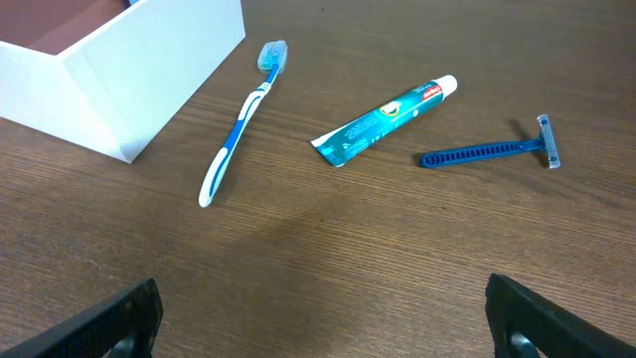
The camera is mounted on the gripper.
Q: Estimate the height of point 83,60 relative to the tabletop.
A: 8.6 cm
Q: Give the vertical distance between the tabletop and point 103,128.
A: 4.0 cm
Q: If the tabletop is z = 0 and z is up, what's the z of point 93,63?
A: 8.2 cm
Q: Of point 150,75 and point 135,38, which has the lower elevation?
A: Point 150,75
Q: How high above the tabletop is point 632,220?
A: 0.0 cm
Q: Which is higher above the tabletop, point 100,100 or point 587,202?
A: Point 100,100
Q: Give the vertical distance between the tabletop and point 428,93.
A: 2.0 cm
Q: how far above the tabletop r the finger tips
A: 10.3 cm
